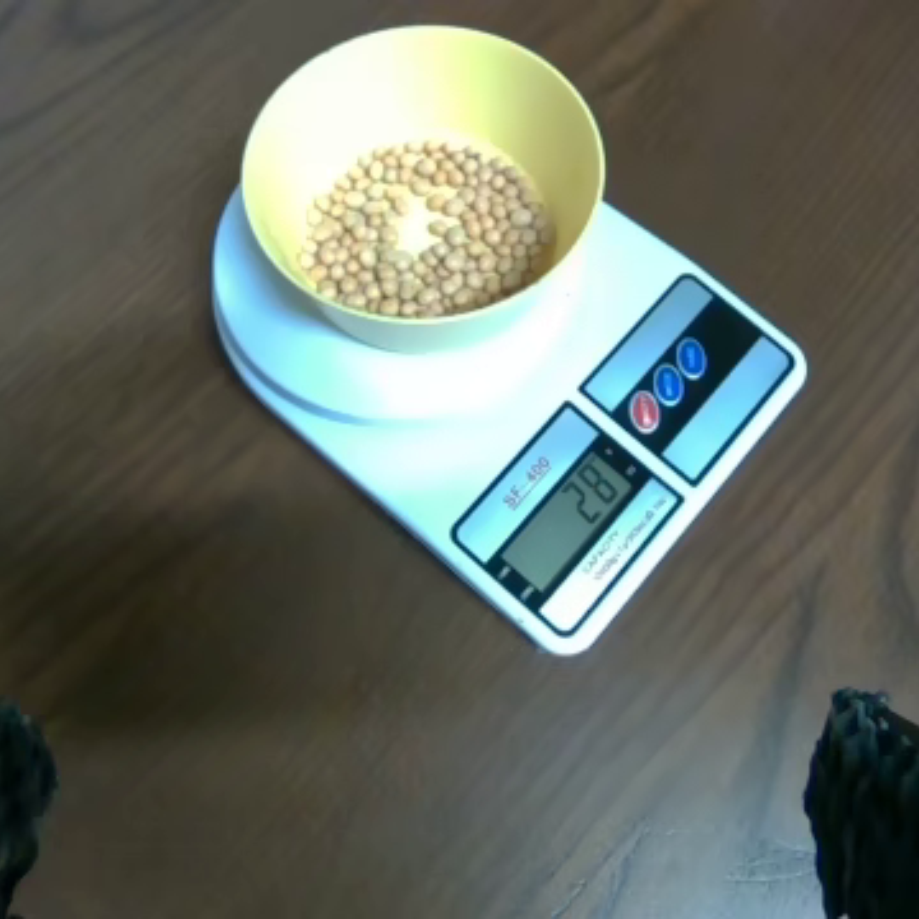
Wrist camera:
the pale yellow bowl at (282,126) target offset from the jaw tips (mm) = left: 53, up: 50, forward: 237
